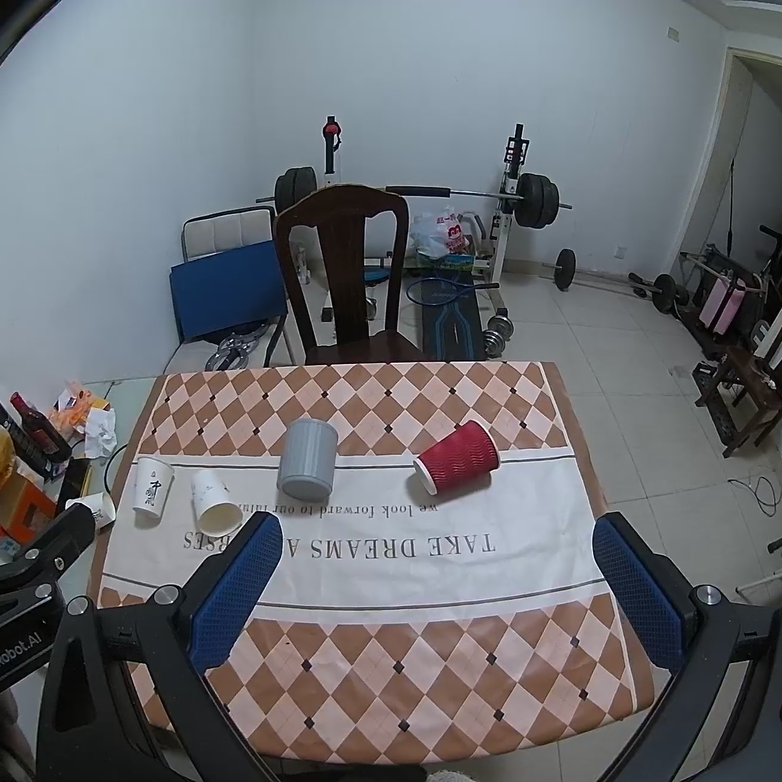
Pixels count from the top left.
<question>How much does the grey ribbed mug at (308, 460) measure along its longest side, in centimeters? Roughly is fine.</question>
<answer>12 centimeters</answer>
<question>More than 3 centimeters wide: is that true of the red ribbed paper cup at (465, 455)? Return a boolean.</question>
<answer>true</answer>
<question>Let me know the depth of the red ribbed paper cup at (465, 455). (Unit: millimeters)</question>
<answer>531 millimeters</answer>
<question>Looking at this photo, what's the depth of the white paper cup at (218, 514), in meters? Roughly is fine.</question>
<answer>0.46 meters</answer>
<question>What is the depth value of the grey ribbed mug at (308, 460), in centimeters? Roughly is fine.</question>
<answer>49 centimeters</answer>
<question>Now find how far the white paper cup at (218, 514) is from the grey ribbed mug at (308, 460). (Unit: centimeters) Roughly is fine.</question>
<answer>17 centimeters</answer>
